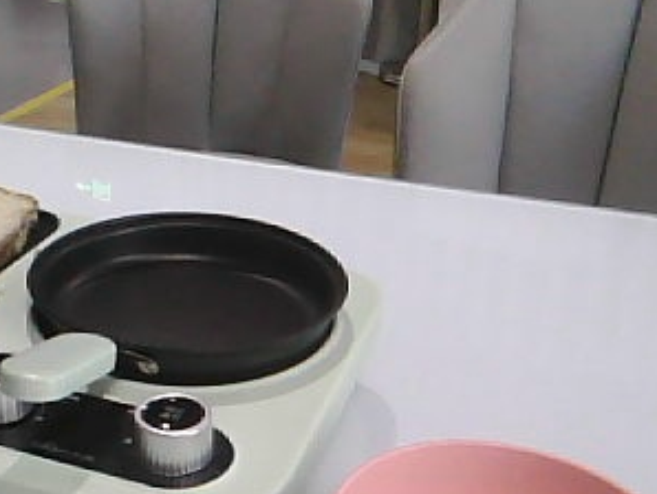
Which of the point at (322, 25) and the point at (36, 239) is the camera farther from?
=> The point at (322, 25).
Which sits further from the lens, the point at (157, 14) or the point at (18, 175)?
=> The point at (157, 14).
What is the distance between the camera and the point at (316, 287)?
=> 576 millimetres.
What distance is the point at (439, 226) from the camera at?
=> 849 millimetres.
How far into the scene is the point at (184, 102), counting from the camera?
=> 1848 millimetres.
